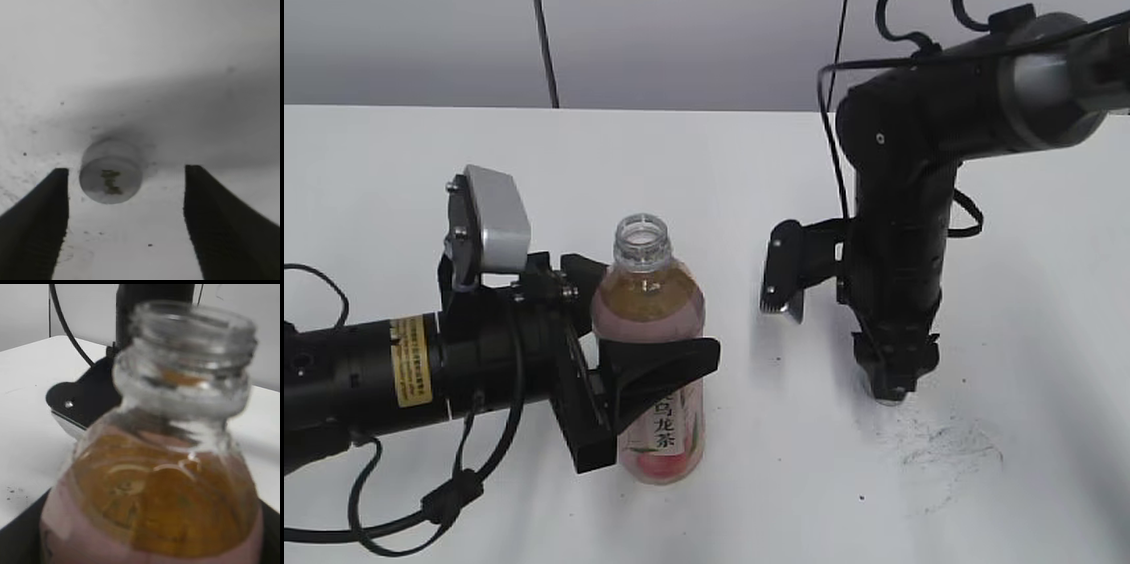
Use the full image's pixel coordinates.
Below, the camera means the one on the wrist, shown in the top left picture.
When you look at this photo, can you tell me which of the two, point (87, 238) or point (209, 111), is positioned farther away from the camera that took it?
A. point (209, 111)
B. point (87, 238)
B. point (87, 238)
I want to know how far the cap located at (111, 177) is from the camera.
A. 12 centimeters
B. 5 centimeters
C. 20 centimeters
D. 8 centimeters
A. 12 centimeters
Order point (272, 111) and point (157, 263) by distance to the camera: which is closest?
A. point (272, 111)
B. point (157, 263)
A. point (272, 111)
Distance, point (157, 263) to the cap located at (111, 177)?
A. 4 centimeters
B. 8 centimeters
B. 8 centimeters
